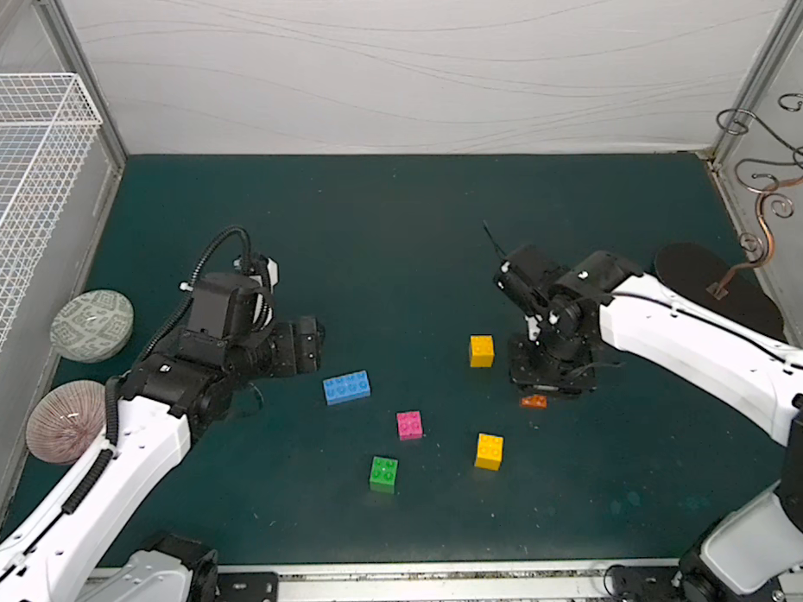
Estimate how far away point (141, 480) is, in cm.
51.3
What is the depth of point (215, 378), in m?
0.590
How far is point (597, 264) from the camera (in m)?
0.627
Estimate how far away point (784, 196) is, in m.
0.852
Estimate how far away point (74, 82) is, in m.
0.767
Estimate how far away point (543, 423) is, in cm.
89.3
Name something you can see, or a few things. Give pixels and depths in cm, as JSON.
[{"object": "yellow lego brick", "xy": [490, 449], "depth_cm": 83.5}, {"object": "blue long lego brick", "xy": [340, 389], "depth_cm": 91.6}, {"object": "pink lego brick", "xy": [410, 422], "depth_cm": 88.0}, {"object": "metal scroll cup stand", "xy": [780, 176], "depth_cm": 81.6}, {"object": "green lego brick", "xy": [384, 471], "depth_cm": 81.8}, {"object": "grey green round plate", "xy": [89, 326], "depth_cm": 97.7}]
